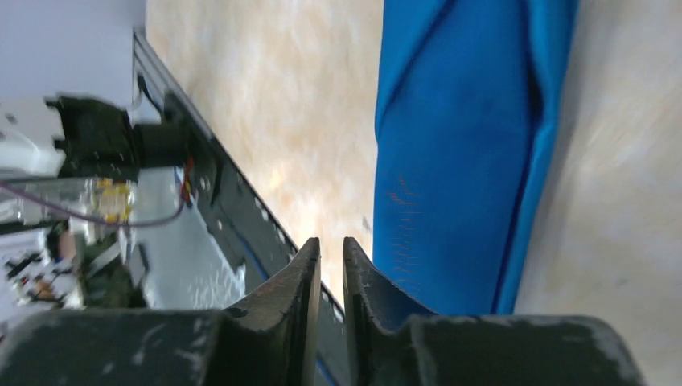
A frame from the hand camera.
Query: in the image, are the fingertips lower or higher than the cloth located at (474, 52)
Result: Lower
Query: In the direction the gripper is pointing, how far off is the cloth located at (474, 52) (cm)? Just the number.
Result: 6.5
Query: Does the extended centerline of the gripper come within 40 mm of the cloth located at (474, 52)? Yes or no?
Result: No
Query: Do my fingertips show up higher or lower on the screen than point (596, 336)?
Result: Higher
